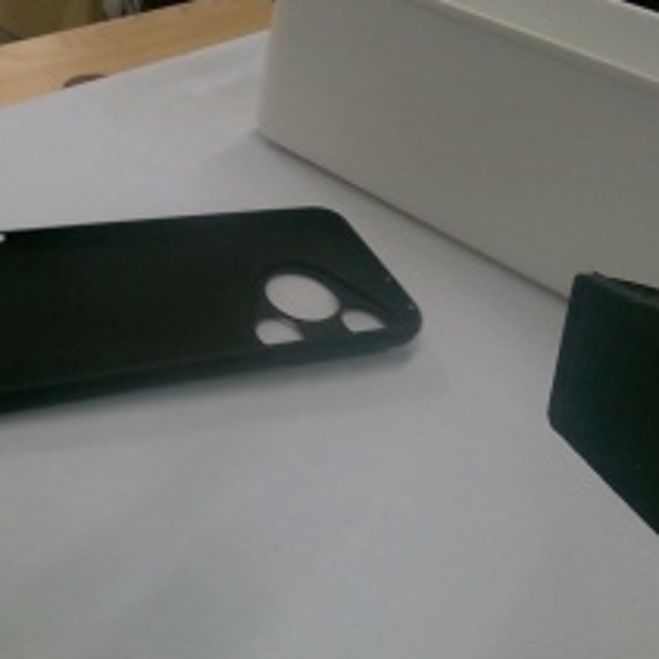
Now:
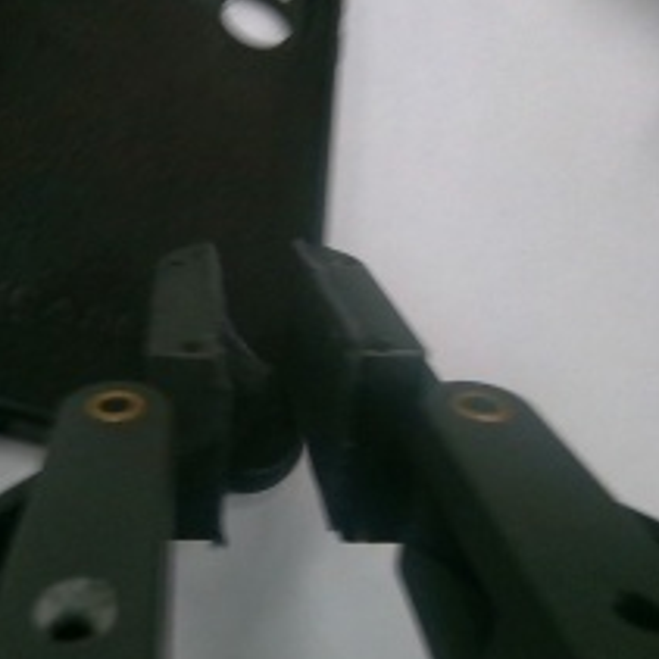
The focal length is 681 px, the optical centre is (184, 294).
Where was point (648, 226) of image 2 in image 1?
out of view
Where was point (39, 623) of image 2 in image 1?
on the gripper
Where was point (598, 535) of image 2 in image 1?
on the gripper
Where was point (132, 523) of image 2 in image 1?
on the gripper
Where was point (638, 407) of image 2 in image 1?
out of view
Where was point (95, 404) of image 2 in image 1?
on the gripper
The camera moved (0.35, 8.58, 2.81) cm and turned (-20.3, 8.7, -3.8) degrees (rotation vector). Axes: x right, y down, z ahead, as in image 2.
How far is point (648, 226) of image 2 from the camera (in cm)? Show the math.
Match in image 1: out of view, so can't triangulate
Depth by eye: about 18.0 cm
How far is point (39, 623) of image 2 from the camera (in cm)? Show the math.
Match in image 1: it moves with the camera, so can't triangulate
Depth by eye: about 4.6 cm
